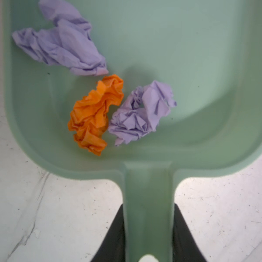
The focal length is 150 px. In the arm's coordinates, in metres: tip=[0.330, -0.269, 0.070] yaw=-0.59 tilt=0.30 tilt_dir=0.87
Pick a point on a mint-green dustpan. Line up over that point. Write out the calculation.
Mint-green dustpan: pixel (205, 67)
Where the gripper would land: (148, 214)
Gap right in the image: about 0.038 m
Gap up in the image: about 0.087 m
Image right, in the arm's axes = (cos(yaw), sin(yaw)) = (cos(-0.59), sin(-0.59)) = (0.831, -0.556)
Image up, in the arm's axes = (-sin(yaw), cos(yaw)) = (0.556, 0.831)
Move = gap right * image right + gap up * image up = 0.038 * (0.831, -0.556) + 0.087 * (0.556, 0.831) = (0.080, 0.051) m
New position = tip + move = (0.330, -0.269) + (0.080, 0.051) = (0.410, -0.218) m
Length of the move = sqrt(0.080^2 + 0.051^2) = 0.095 m
Lined up before moving (within 0.02 m)? 0.095 >= 0.02, so no
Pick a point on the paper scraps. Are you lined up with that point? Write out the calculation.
Paper scraps: pixel (93, 115)
Where the gripper would land: (148, 214)
Gap right in the image: about -0.032 m
Gap up in the image: about 0.059 m
Image right, in the arm's axes = (cos(yaw), sin(yaw)) = (cos(-0.59), sin(-0.59)) = (0.831, -0.556)
Image up, in the arm's axes = (-sin(yaw), cos(yaw)) = (0.556, 0.831)
Move = gap right * image right + gap up * image up = -0.032 * (0.831, -0.556) + 0.059 * (0.556, 0.831) = (0.006, 0.067) m
New position = tip + move = (0.330, -0.269) + (0.006, 0.067) = (0.336, -0.202) m
Length of the move = sqrt(0.006^2 + 0.067^2) = 0.067 m
Lined up (within 0.02 m)? 0.067 >= 0.02, so no
